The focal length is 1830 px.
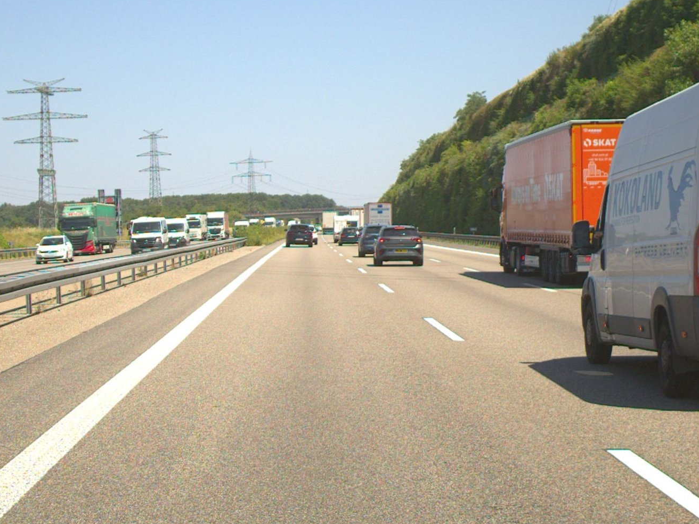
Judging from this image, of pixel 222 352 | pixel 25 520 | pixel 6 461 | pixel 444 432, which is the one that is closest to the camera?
pixel 25 520

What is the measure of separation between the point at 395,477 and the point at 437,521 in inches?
60.8

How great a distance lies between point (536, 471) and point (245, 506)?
2.37 metres

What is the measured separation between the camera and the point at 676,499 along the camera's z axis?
405 inches

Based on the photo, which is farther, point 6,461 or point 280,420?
point 280,420

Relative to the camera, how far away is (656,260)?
1704 cm

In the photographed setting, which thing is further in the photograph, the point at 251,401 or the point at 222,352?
the point at 222,352

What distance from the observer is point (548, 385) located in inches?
695

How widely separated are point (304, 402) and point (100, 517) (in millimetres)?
6318

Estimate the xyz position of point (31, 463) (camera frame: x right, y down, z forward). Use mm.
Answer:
(-2035, 1281, 11673)

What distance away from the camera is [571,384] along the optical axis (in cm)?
1765

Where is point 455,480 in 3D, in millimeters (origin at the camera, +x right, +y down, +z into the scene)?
(639, 1308, 11049)

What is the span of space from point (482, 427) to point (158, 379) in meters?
4.90

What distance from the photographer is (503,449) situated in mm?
12571

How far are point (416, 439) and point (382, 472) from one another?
1907 mm

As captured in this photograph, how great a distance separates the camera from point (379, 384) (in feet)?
57.9

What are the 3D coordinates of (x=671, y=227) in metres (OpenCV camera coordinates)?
(2.89, -0.31, 16.44)

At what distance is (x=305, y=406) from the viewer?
15.5 metres

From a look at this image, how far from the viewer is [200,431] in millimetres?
13649

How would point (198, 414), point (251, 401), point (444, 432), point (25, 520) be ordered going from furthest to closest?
point (251, 401)
point (198, 414)
point (444, 432)
point (25, 520)

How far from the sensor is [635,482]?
11004mm

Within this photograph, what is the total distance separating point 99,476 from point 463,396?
6.07 meters

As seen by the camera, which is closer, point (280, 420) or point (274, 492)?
point (274, 492)
